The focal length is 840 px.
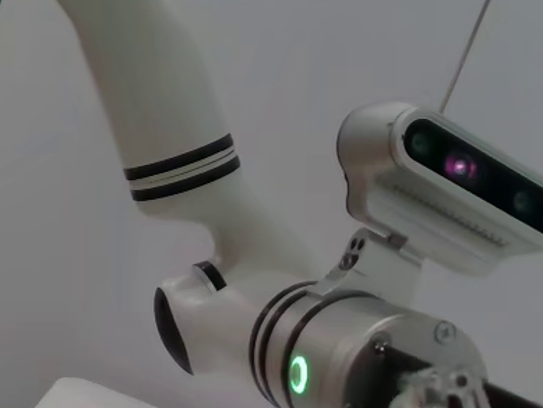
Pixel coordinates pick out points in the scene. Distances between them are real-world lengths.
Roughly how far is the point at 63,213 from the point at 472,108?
33.6 centimetres

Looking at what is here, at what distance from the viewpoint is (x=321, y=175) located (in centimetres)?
67.9

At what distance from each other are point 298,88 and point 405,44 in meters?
0.09

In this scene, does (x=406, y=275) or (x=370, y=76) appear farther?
(x=370, y=76)

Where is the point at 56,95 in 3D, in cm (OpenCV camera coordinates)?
(-16.9, -8.5, 66.3)

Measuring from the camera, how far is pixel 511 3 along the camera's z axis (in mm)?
673

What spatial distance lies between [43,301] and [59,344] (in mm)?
37

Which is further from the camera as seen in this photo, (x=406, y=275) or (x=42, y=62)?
(x=42, y=62)

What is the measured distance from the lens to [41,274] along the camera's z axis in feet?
2.21

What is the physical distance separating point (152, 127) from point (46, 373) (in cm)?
34.7

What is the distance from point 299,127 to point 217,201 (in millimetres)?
262

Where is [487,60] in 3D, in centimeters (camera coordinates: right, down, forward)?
(17.1, -11.3, 67.7)

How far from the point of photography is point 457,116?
68.0cm

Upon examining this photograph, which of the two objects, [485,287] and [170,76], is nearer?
[170,76]

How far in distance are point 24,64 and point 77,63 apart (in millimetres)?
41

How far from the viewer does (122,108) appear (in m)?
0.41

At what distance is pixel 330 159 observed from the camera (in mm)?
679

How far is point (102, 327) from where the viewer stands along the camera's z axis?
0.68m

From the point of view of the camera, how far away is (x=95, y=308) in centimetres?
67.8

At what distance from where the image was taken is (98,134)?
2.187 ft

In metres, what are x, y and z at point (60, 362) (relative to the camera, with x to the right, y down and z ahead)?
(-0.170, 0.128, 0.679)
